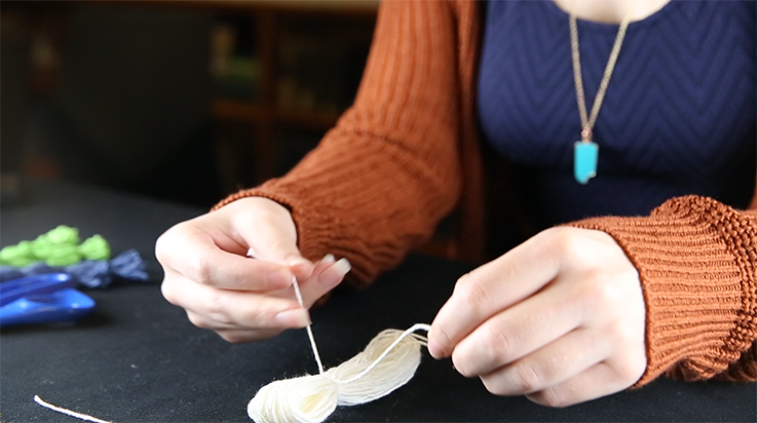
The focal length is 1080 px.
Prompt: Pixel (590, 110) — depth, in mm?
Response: Roughly 871 millimeters from the viewpoint.

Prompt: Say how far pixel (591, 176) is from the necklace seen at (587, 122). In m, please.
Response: Estimated: 0.04 meters.

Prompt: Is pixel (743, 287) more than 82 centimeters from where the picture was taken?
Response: No.

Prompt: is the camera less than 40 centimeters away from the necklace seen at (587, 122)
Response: No.

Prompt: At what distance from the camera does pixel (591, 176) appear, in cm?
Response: Around 88 centimeters.

